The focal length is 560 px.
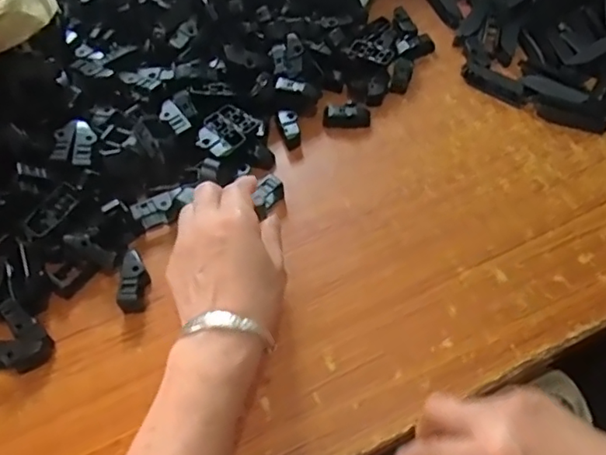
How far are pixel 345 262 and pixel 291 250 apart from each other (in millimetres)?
48

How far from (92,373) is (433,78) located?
1.420ft

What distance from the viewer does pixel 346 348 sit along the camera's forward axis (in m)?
0.431

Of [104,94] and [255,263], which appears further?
[104,94]

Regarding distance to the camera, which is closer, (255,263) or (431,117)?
(255,263)

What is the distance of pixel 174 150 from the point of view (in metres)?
0.499

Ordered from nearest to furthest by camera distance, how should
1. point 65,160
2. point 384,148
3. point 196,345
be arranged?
point 196,345 < point 65,160 < point 384,148

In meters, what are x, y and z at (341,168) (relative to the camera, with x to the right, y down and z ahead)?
(0.037, -0.057, 0.532)

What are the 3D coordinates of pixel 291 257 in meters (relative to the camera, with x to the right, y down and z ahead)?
(-0.010, 0.026, 0.480)

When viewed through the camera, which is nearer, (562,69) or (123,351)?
(123,351)

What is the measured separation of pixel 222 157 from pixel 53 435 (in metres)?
0.261

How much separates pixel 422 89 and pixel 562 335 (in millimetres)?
282

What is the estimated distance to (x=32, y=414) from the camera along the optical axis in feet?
1.345

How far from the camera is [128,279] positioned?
1.458ft

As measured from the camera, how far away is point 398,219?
1.628 feet

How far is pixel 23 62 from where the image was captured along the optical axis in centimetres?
51.5

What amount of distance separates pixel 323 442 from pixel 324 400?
1.16 inches

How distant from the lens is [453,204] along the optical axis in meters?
0.498

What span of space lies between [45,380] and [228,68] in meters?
0.328

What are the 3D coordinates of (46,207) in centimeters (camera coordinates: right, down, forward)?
(-22.2, -1.7, 48.1)

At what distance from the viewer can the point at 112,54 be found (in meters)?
0.565

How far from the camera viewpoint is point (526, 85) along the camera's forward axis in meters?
0.554

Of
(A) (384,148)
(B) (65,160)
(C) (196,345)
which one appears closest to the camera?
(C) (196,345)
